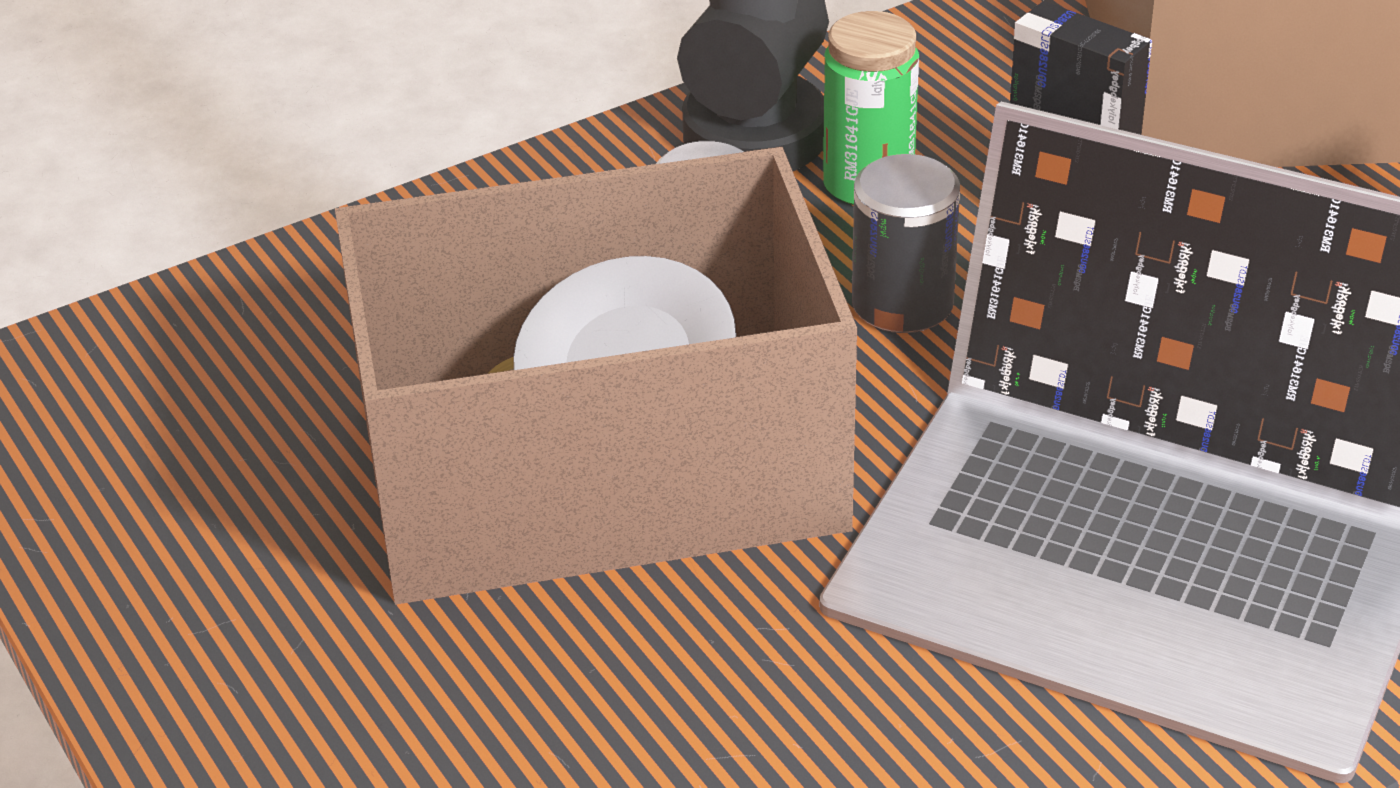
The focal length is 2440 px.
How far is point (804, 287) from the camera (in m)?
1.589
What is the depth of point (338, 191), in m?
2.975
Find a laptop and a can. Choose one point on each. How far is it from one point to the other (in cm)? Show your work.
Laptop: at (1161, 446), depth ≈ 162.7 cm
Can: at (905, 242), depth ≈ 169.4 cm
Gap in the image plane ≈ 21.7 cm
Depth gap = 169.4 - 162.7 = 6.7 cm
Distance = √(gap in the image plane² + depth gap²) = √(21.7² + 6.7²) = 22.7 cm
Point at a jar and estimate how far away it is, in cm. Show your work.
Location: (867, 96)
Edges: (824, 107), (916, 108)
Size in pixels = √((916 - 824)² + (108 - 107)²) = 92 px
Real size ≈ 6.8 cm
Distance from the camera = focal length × real size / size in pixels = 2440 × 6.8 / 92 = 180.3 cm
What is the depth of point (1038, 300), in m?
1.630
